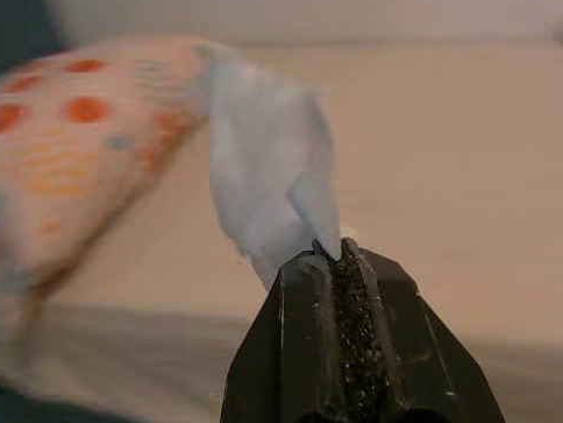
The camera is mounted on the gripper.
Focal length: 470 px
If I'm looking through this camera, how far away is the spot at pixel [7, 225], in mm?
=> 557 mm
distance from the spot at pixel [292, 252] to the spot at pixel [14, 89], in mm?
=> 786 mm
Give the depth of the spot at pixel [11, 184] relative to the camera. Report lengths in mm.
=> 578 mm
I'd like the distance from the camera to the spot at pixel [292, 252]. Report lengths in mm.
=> 108 mm
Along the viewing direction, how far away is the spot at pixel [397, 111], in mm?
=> 886 mm
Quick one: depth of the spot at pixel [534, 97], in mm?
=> 880 mm
